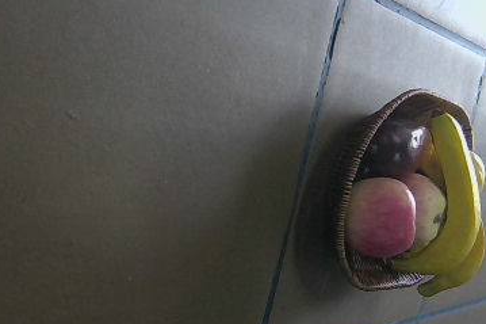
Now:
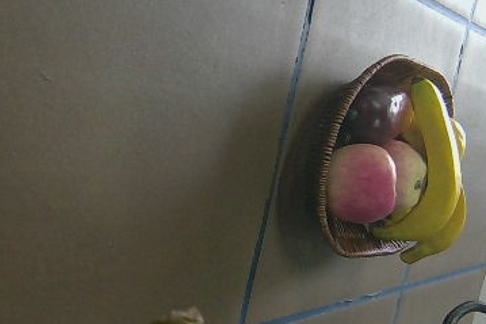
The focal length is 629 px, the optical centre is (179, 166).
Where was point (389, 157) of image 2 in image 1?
[408, 192]
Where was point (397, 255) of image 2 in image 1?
[414, 288]
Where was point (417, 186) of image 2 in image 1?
[436, 220]
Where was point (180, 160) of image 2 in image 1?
[200, 195]
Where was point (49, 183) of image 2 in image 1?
[71, 219]
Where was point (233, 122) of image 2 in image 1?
[253, 157]
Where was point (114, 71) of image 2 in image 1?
[138, 108]
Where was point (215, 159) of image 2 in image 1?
[235, 193]
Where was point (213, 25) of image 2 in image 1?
[236, 61]
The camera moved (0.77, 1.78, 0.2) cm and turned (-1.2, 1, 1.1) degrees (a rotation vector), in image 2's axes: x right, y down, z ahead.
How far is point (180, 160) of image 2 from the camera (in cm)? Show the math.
Match in image 1: (200, 195)
Lens distortion: small
Without the rotation = (200, 195) rotated by (1.2, -1, -1.1) degrees = (189, 181)
Parallax in y = 181 - 160 = 21 px
Pixels from centre = 181 - 166 = 15 px
Depth = (focal length × move down - pixels from centre × move ahead) / parallax = (629 × 1.78 - 15 × 0.2) / 21 = (1119.62 - 3) / 21 = 1116.62 / 21 = 53.2 cm
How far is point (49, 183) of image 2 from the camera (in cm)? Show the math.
Match in image 1: (71, 219)
Lens distortion: small
Without the rotation = (71, 219) rotated by (1.2, -1, -1.1) degrees = (61, 208)
Parallax in y = 208 - 183 = 25 px
Pixels from centre = 208 - 166 = 42 px
Depth = (focal length × move down - pixels from centre × move ahead) / parallax = (629 × 1.78 - 42 × 0.2) / 25 = (1119.62 - 8.4) / 25 = 1111.22 / 25 = 44.4 cm
